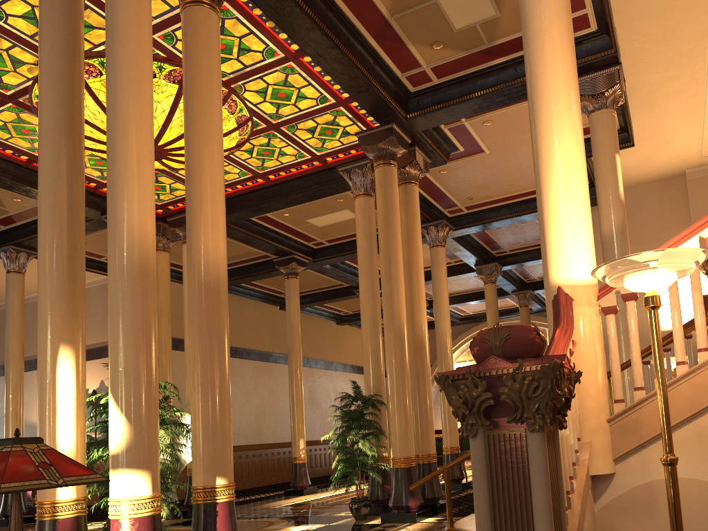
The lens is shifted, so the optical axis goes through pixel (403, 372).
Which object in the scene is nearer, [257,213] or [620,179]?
[620,179]

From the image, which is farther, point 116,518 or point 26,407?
point 26,407

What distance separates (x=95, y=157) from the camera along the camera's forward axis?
995 centimetres

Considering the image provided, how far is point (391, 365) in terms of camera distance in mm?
8842

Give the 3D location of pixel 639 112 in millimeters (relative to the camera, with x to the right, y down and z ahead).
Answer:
(3940, -4365, 10082)

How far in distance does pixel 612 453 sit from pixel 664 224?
1074 centimetres

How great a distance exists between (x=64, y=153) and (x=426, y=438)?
6.20 meters

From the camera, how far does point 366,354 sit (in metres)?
9.99

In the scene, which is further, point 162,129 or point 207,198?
point 162,129

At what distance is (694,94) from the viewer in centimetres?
965

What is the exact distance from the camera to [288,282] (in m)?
15.0

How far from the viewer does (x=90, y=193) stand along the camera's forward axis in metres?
11.2

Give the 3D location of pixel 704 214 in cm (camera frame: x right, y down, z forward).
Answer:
(622, -327, 1243)

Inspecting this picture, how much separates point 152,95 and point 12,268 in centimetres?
1025

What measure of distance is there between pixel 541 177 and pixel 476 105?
5.28 m

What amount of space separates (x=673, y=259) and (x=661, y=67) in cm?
753

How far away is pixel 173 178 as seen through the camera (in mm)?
10807

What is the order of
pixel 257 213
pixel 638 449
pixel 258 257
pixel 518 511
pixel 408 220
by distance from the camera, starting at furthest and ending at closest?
pixel 258 257 → pixel 257 213 → pixel 408 220 → pixel 638 449 → pixel 518 511

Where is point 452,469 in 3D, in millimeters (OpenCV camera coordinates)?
(1116, 2065, 12770)

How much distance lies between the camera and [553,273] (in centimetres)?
398

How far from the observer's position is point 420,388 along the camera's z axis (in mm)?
9539

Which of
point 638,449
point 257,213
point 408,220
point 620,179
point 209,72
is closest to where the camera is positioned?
point 638,449

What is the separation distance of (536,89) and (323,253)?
11795 mm
